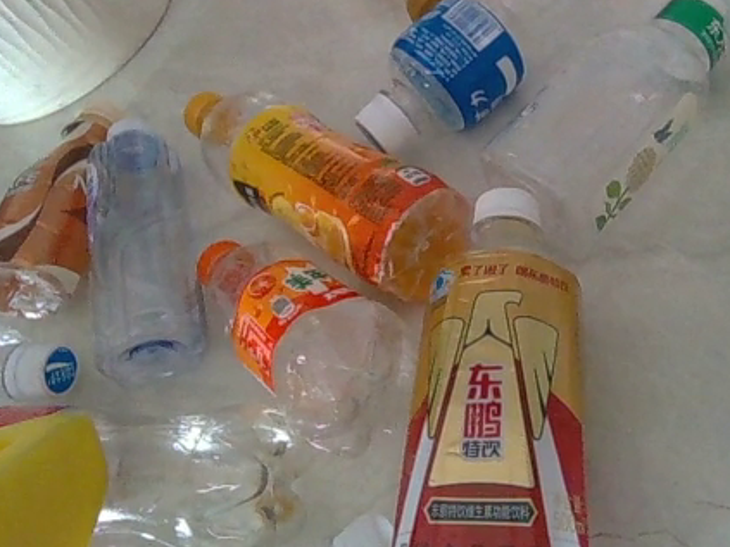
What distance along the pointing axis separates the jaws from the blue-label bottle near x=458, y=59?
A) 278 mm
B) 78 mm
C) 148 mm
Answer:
A
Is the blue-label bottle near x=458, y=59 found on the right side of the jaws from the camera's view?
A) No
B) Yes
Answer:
B
